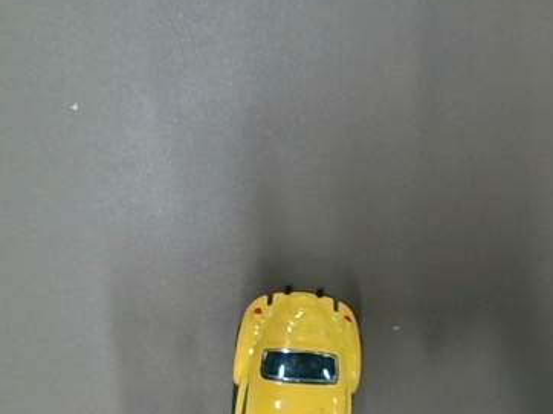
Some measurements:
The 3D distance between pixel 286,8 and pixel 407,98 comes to 5 cm.
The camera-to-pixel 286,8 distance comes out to 22 cm.
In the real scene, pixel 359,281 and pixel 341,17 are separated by 10 cm, point to point.
